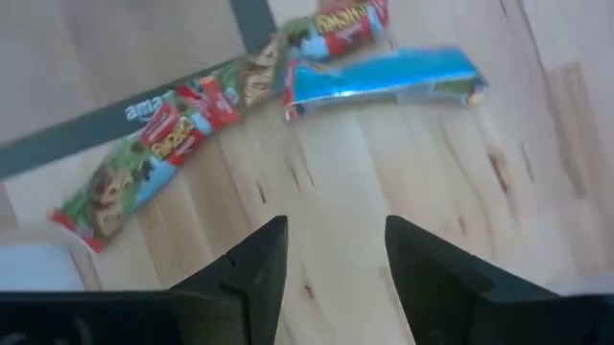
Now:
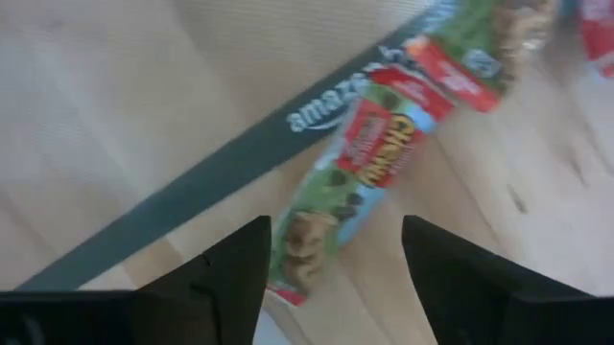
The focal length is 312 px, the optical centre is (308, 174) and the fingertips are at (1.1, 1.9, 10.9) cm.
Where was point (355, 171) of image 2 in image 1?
[151, 145]
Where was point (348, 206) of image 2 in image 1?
[143, 170]
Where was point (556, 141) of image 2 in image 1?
[285, 157]
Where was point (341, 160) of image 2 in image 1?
[142, 135]
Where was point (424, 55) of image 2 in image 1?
[209, 85]
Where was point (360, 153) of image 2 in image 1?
[156, 133]
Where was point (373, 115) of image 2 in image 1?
[169, 112]
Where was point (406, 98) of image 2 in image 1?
[194, 108]
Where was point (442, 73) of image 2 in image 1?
[217, 98]
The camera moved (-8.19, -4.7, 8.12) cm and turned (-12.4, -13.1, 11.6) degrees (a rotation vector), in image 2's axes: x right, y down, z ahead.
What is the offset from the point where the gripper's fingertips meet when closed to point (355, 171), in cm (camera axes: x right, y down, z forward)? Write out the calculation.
Same point in image 1: (151, 145)
Lens distortion: small
Corrected for the turn = (151, 145) rotated by (12.4, 13.1, -11.6) degrees = (220, 104)
Shift in x = 220 - 355 = -135 px
Pixels from centre = 220 - 308 = -88 px
Depth = (focal length · move right - pixels from centre · move ahead) / shift = (312 · (-8.19) - (-88) · 8.12) / (-135) = (-2555.28 - (-714.56)) / (-135) = -1840.72 / (-135) = 13.6 cm
Right of the camera = (x - centre x) · depth / focal length = (355 - 308) · 13.6 / 312 = 2.0 cm
Down from the camera = (y - centre y) · depth / focal length = (171 - 174) · 13.6 / 312 = -0.1 cm
Offset = (right, down, depth) - fingertips = (2.0, -0.1, 13.6) - (1.1, 1.9, 10.9) = (0.9, -2.0, 2.7) cm
Between the fingers? no
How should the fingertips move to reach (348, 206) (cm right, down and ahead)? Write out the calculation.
Same point in image 1: (143, 170)
Lens distortion: small
Corrected for the turn = (143, 170) rotated by (12.4, 13.1, -11.6) degrees = (220, 129)
Shift in x = 220 - 348 = -128 px
Pixels from centre = 220 - 308 = -88 px
Depth = (focal length · move right - pixels from centre · move ahead) / shift = (312 · (-8.19) - (-88) · 8.12) / (-128) = (-2555.28 - (-714.56)) / (-128) = -1840.72 / (-128) = 14.4 cm
Right of the camera = (x - centre x) · depth / focal length = (348 - 308) · 14.4 / 312 = 1.8 cm
Down from the camera = (y - centre y) · depth / focal length = (206 - 174) · 14.4 / 312 = 1.5 cm
Offset = (right, down, depth) - fingertips = (1.8, 1.5, 14.4) - (1.1, 1.9, 10.9) = (0.7, -0.4, 3.5) cm
Between the fingers? no
